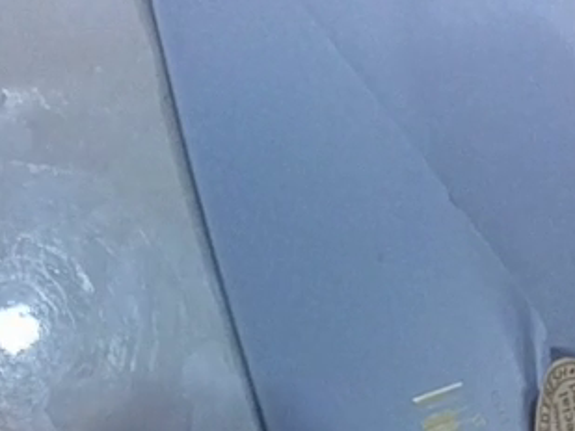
Please estimate how far the spot at pixel x=28, y=216 lies from the spot at pixel x=162, y=402. Report lengths in centimetres. A rough figure will do. Around 4 centimetres
How far into the scene is the spot at pixel x=503, y=99, counting from the camera? Report lengths in centimetres. A rough figure will do. Around 13 centimetres
Checking: how far is the spot at pixel x=482, y=108 from the spot at pixel x=41, y=195? Report lengths in centimetres. A rough figure will do. Around 9 centimetres
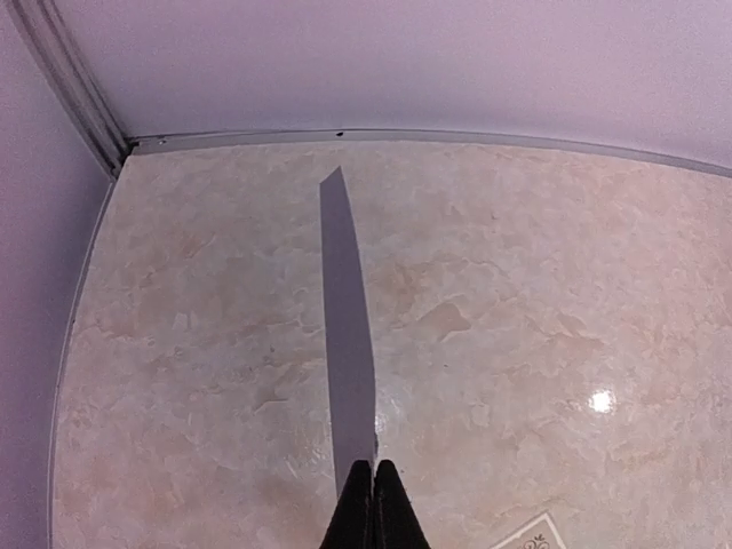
Please estimate how far the spot at pixel x=137, y=510 lies from the spot at pixel x=177, y=281. Report lengths in centimetres. A rough figure will do. Around 19 centimetres
How far into the scene is the spot at pixel x=177, y=281, counting from the camera? Report lengths in centimetres. A rough figure will do. Around 32 centimetres
Checking: how far is the spot at pixel x=548, y=365 from the spot at pixel x=577, y=65? Report lengths in centimetres. A rough figure will do. Around 29 centimetres
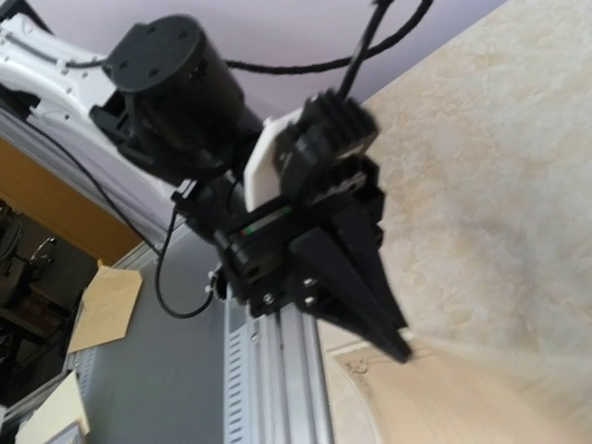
Please estimate how far the spot at pixel x=294, y=422 lies from the spot at pixel x=83, y=237. Report lengths in centimetres. A rough figure will do. Around 137 centimetres
How far into the scene is the spot at pixel x=182, y=269, counting from the camera? Report lengths in centimetres. A rough figure will do. Around 74 centimetres
Checking: how far is the spot at pixel x=233, y=130 from the spot at pixel x=416, y=165? Report lengths in centimetres. A rough figure will do. Around 30 centimetres
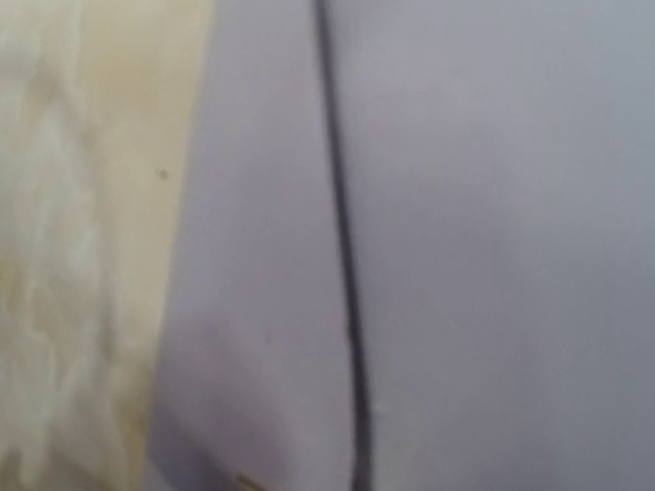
Please estimate how far the spot at pixel x=636, y=52 lies from the spot at pixel x=415, y=400. Report lengths in centimetres. A rough figure will do. Around 5 centimetres
How far into the scene is the spot at pixel x=415, y=400, counting from the camera? Report lengths in centimetres. A rough figure will do. Around 9 centimetres
Checking: how far is the spot at pixel x=81, y=182 from the spot at pixel x=234, y=303? Report lengths in centimetres. A rough figure will do. Around 5 centimetres
